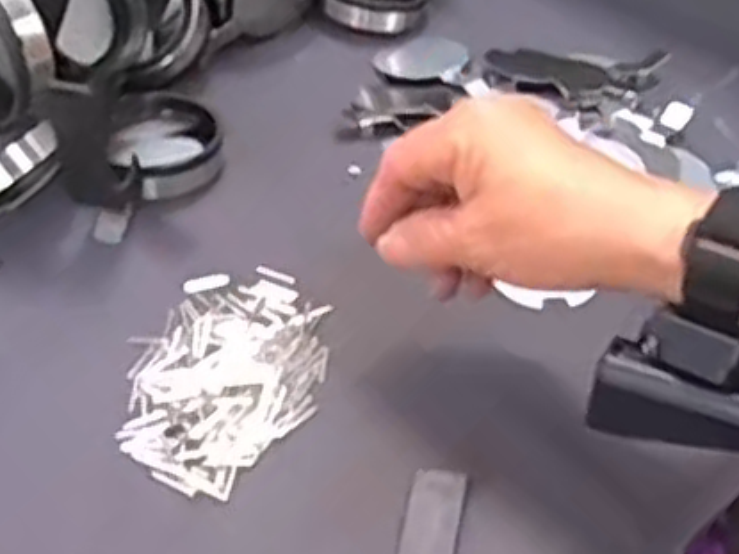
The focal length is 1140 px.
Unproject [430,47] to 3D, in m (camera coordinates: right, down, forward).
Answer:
(0.037, -0.137, 0.684)

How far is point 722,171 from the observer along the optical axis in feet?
1.94

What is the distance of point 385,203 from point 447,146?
0.04 metres

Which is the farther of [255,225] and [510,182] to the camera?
[255,225]

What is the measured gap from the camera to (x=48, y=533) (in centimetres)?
43.3

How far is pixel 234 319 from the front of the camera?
20.07 inches

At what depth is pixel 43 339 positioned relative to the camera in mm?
497

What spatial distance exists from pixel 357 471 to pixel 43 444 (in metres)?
0.12

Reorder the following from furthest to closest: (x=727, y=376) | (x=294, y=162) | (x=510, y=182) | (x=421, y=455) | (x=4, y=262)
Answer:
(x=294, y=162)
(x=4, y=262)
(x=421, y=455)
(x=510, y=182)
(x=727, y=376)

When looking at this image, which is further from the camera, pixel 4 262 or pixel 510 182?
pixel 4 262

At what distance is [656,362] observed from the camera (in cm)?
36.8

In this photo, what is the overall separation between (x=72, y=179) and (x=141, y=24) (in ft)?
0.38

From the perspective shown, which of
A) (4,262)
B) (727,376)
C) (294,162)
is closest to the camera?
(727,376)

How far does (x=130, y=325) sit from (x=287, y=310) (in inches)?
2.68

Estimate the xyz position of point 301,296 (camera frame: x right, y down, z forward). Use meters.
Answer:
(-0.030, 0.009, 0.522)

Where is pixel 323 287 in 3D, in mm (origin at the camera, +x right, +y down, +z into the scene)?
(-21, 5, 526)

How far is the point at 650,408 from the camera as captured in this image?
14.68 inches

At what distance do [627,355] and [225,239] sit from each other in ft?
0.78

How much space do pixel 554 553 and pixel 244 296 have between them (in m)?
0.18

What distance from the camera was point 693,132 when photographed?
0.62 m

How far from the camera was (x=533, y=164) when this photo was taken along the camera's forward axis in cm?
39.6

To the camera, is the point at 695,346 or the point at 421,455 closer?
the point at 695,346

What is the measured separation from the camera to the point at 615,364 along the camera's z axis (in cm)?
37.2
